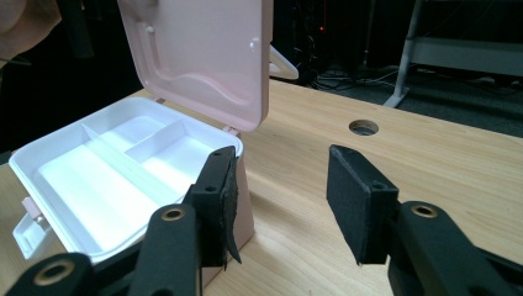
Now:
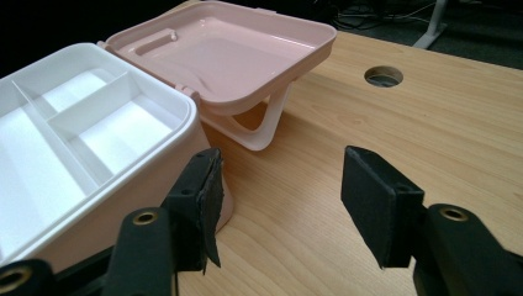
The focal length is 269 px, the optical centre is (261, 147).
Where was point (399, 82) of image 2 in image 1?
[375, 131]
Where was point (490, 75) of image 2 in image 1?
[441, 127]
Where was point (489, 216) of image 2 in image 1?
hidden
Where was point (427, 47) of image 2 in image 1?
[395, 106]
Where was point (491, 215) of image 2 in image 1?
hidden
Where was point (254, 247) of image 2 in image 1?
[273, 258]
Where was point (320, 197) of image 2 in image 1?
[322, 218]
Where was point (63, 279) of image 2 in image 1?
on the gripper
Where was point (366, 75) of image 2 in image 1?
[350, 126]
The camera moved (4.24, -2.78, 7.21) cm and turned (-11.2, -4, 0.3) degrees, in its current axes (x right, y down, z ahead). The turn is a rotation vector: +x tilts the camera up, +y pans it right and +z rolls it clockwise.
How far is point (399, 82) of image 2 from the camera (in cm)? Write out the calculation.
Match in image 1: (375, 131)
Lens distortion: small
Without the rotation = (375, 131) rotated by (11.2, 4, -0.3) degrees = (402, 75)
Shift in y = 75 − 82 = -7 px, too small to triangulate
Estimated depth ≈ 35.8 cm
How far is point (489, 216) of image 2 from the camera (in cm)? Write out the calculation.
Match in image 1: hidden, so can't triangulate
Estimated depth ≈ 22.7 cm
